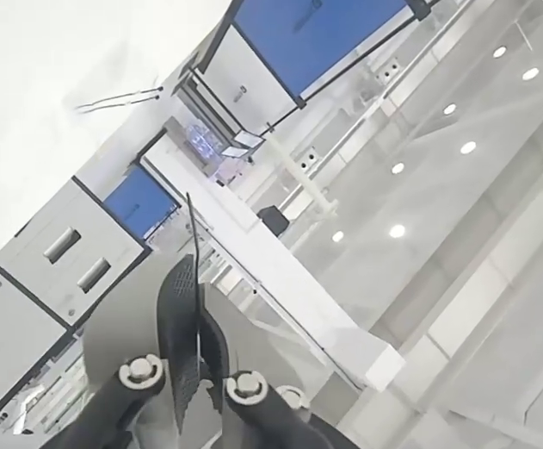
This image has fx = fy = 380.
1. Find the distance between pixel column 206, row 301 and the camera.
It's about 0.12 m away.
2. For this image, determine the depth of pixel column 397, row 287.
Somewhere near 3.75 m.
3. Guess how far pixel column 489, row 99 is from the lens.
Pixel column 489, row 99 sits about 4.79 m away.
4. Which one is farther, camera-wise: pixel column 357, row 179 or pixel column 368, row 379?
Looks like pixel column 357, row 179.
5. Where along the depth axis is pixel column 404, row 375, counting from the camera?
About 3.22 m from the camera.
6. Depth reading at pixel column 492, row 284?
Roughly 3.61 m.
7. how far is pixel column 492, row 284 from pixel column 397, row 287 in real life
approx 0.69 m
